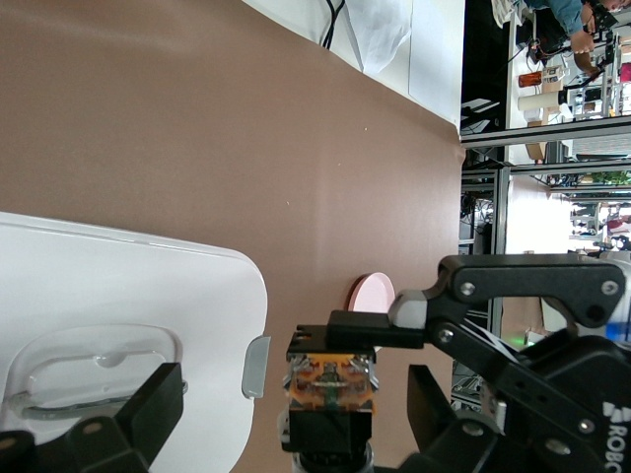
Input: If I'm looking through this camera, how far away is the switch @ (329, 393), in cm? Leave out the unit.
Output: 18.2
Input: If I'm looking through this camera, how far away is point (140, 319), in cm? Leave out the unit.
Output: 30.4
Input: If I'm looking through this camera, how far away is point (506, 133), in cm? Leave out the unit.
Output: 124.9
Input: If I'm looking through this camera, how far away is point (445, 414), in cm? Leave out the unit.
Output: 11.5
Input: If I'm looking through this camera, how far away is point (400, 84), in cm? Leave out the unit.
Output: 92.2
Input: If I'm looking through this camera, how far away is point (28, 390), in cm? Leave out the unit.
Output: 24.8
